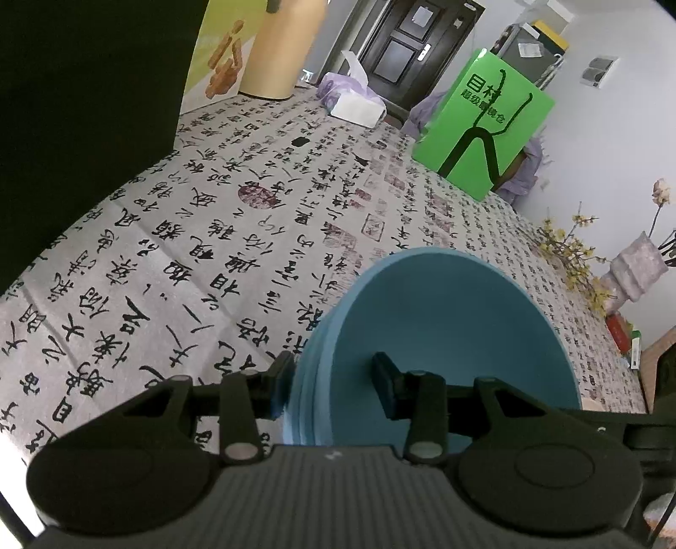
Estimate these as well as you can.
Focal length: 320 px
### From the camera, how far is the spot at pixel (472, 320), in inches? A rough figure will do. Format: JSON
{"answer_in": 7}

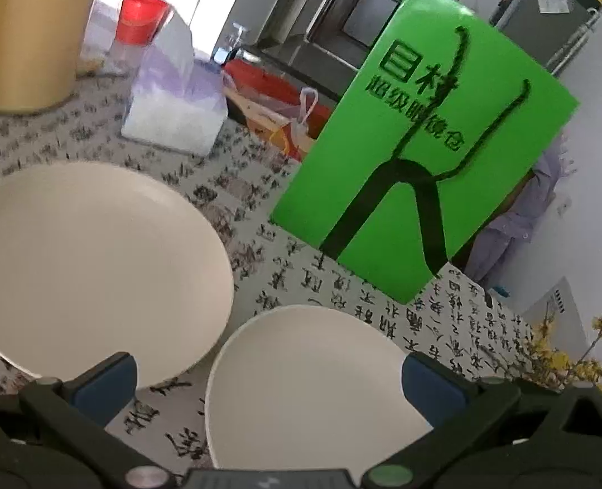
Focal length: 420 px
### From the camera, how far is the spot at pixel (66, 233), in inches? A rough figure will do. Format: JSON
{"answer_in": 12}

